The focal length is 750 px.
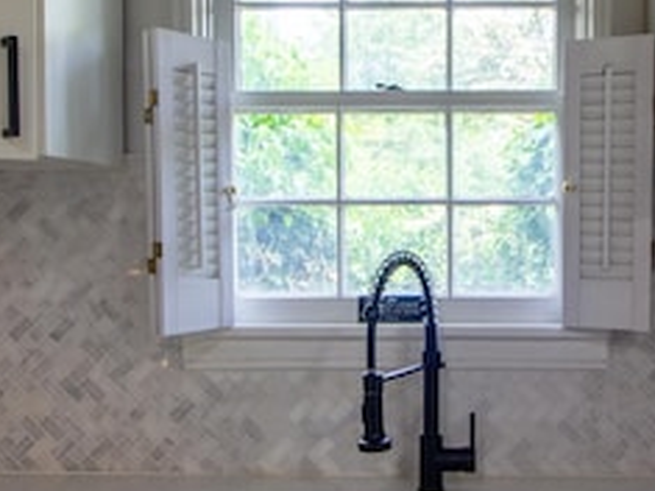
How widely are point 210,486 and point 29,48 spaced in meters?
0.91

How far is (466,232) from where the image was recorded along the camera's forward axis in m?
1.62

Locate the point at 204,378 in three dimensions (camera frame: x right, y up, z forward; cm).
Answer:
(-24, -27, 168)

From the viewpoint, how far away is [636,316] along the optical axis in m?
1.42

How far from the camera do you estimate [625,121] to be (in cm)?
137

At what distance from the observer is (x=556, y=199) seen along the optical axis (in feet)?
5.14

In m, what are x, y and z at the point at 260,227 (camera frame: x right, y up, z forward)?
(-0.13, 0.05, 1.72)

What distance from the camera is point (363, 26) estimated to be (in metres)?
1.64

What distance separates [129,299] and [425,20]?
87 cm

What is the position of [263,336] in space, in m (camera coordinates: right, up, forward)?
(-0.12, -0.18, 1.65)

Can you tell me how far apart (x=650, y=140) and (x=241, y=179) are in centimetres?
89

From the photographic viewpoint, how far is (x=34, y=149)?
135 cm

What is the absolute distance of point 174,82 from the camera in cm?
150

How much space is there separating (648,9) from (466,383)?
87cm

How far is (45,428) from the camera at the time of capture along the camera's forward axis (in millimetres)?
1747

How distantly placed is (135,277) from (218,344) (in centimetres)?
22

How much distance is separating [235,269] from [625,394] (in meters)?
0.87

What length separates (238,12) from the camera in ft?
5.54
